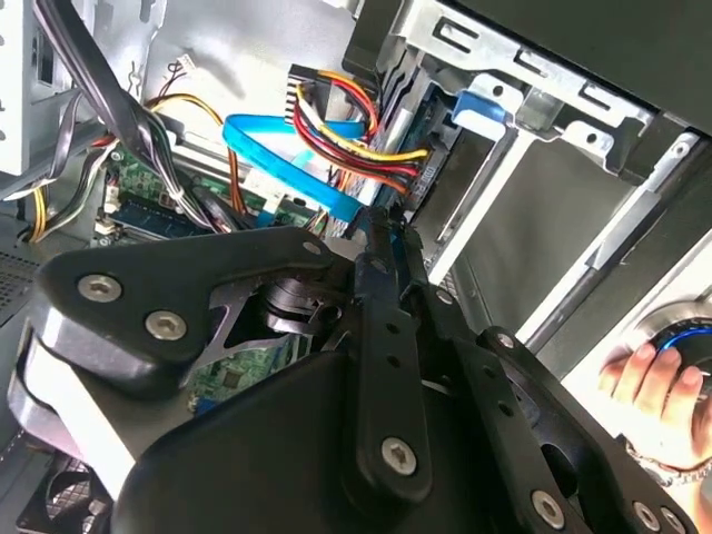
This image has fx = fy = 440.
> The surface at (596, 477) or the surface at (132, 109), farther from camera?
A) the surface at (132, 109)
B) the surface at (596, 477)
A)
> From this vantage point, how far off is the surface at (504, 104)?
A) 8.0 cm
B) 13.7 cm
B)
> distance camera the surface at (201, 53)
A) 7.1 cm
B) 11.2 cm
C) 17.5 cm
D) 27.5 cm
D)
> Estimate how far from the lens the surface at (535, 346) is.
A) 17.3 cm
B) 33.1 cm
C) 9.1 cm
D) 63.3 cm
A)
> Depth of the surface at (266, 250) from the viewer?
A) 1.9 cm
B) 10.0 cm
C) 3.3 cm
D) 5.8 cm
B)
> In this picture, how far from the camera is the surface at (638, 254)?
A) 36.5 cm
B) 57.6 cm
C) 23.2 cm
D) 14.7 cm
D)
